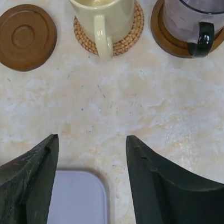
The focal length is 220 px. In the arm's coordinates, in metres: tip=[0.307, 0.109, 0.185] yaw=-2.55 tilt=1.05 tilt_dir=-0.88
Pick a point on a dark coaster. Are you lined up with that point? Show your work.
Dark coaster: pixel (163, 29)
Going straight down, the gripper lands at: (114, 143)
Offset right in the picture ≈ 0.073 m
Offset up in the picture ≈ 0.159 m
Picture right, in the arm's axes = (cos(yaw), sin(yaw)) = (cos(-2.55), sin(-2.55)) = (-0.830, -0.558)
Picture up, in the arm's axes = (-sin(yaw), cos(yaw)) = (0.558, -0.830)
Move = offset right × picture right + offset up × picture up = 0.073 × (-0.830, -0.558) + 0.159 × (0.558, -0.830) = (0.028, -0.173) m
Goal = tip + move = (0.307, 0.109) + (0.028, -0.173) = (0.335, -0.064) m
Length of the move = √(0.028² + (-0.173)²) = 0.175 m
Lined up (within 0.02 m)? 0.175 ≥ 0.02, so no
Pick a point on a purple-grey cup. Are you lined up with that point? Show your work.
Purple-grey cup: pixel (210, 0)
Going straight down, the gripper lands at: (114, 143)
Offset right in the picture ≈ 0.135 m
Offset up in the picture ≈ 0.192 m
Picture right, in the arm's axes = (cos(yaw), sin(yaw)) = (cos(-2.55), sin(-2.55)) = (-0.830, -0.558)
Picture up, in the arm's axes = (-sin(yaw), cos(yaw)) = (0.558, -0.830)
Move = offset right × picture right + offset up × picture up = 0.135 × (-0.830, -0.558) + 0.192 × (0.558, -0.830) = (-0.005, -0.235) m
Goal = tip + move = (0.307, 0.109) + (-0.005, -0.235) = (0.302, -0.126) m
Length of the move = √((-0.005)² + (-0.235)²) = 0.235 m
Lined up (within 0.02 m)? 0.235 ≥ 0.02, so no
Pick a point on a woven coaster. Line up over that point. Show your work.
Woven coaster: pixel (130, 35)
Going straight down, the gripper lands at: (114, 143)
Offset right in the picture ≈ 0.027 m
Offset up in the picture ≈ 0.158 m
Picture right, in the arm's axes = (cos(yaw), sin(yaw)) = (cos(-2.55), sin(-2.55)) = (-0.830, -0.558)
Picture up, in the arm's axes = (-sin(yaw), cos(yaw)) = (0.558, -0.830)
Move = offset right × picture right + offset up × picture up = 0.027 × (-0.830, -0.558) + 0.158 × (0.558, -0.830) = (0.066, -0.146) m
Goal = tip + move = (0.307, 0.109) + (0.066, -0.146) = (0.373, -0.037) m
Length of the move = √(0.066² + (-0.146)²) = 0.160 m
Lined up before the move (within 0.02 m)? 0.160 ≥ 0.02, so no
